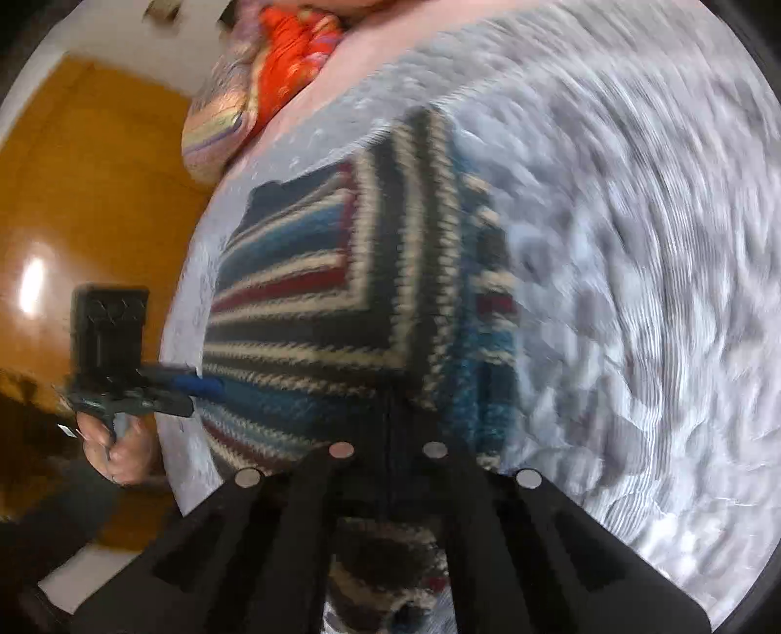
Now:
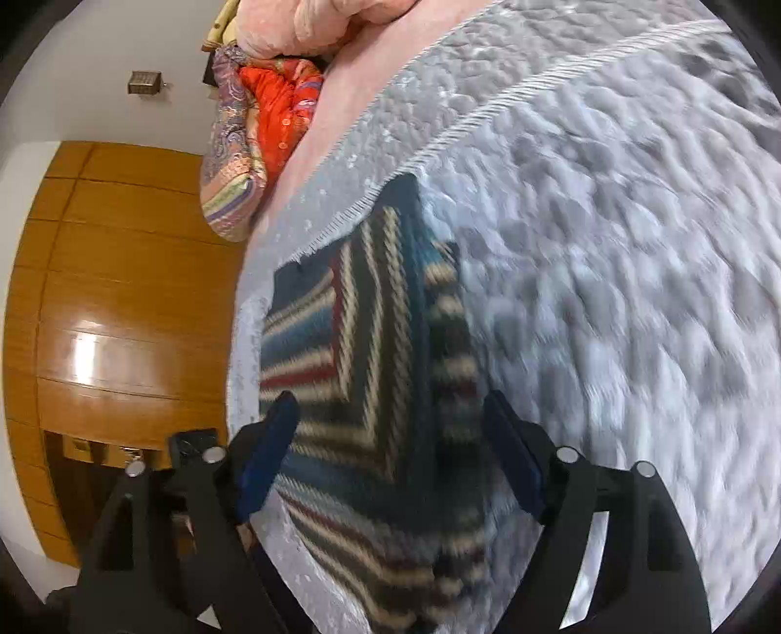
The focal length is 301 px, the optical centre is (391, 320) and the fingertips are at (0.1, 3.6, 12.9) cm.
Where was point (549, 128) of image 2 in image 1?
[588, 94]
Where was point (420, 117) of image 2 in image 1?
[451, 68]
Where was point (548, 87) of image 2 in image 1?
[590, 65]
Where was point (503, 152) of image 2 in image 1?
[539, 105]
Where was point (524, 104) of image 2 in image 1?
[565, 72]
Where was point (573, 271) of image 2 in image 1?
[610, 204]
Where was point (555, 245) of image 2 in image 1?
[592, 179]
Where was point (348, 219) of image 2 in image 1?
[350, 150]
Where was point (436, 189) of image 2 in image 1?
[460, 127]
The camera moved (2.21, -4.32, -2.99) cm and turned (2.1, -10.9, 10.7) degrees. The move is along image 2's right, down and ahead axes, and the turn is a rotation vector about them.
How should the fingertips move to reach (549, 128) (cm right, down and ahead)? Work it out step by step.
Match in image 1: (588, 94)
Lens distortion: too large to triangulate
Estimated depth ≈ 11.9 cm
Right of the camera ≈ 8.4 cm
Down from the camera ≈ -10.2 cm
Offset = (right, down, depth) - fingertips = (8.4, -10.2, 11.9) - (0.1, 3.6, 12.9) = (8.3, -13.8, -1.0) cm
If I closed now, would that point be between the fingertips? no
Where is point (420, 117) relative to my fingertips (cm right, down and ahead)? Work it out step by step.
Match in image 1: (451, 68)
Lens distortion: too large to triangulate
Estimated depth ≈ 21.8 cm
Right of the camera ≈ 2.5 cm
Down from the camera ≈ -17.8 cm
Offset = (right, down, depth) - fingertips = (2.5, -17.8, 21.8) - (0.1, 3.6, 12.9) = (2.4, -21.4, 8.9) cm
If I closed now, would that point be between the fingertips? no
